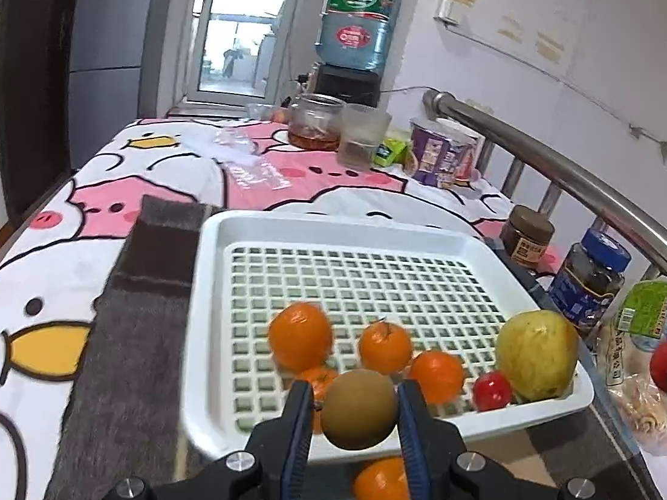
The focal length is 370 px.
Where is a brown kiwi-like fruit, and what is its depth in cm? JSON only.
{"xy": [359, 410], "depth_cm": 10.7}
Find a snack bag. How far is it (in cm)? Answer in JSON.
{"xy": [661, 326], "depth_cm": 26.9}
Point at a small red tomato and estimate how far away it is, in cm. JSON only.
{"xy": [493, 390], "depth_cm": 24.3}
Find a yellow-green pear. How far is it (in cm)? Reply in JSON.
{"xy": [538, 353], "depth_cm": 24.4}
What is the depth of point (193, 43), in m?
2.147
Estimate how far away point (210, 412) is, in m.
0.185
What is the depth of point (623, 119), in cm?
124.9
